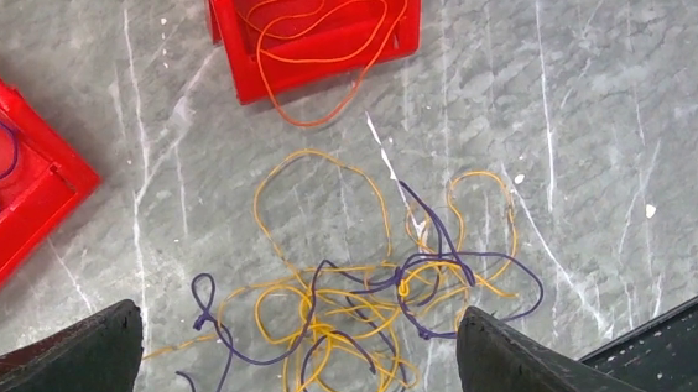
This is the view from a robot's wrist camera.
| remaining stroke from the gripper tips to the black rail near column 665, row 359 | 10 centimetres |
| the black rail near column 665, row 359 lateral offset relative to the gripper | 26 centimetres to the right |
